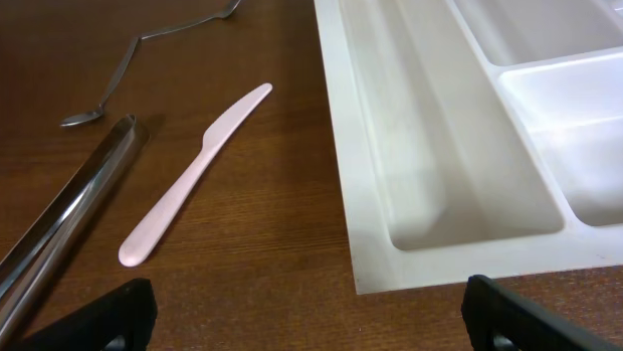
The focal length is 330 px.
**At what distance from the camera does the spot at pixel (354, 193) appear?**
Close to 16.6 cm.

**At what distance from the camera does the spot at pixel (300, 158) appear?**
Close to 23.7 cm.

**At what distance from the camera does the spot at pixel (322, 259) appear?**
Close to 19.5 cm.

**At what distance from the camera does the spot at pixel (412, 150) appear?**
Close to 22.4 cm.

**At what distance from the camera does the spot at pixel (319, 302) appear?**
Close to 18.3 cm.

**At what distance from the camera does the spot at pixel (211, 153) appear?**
Close to 24.9 cm.

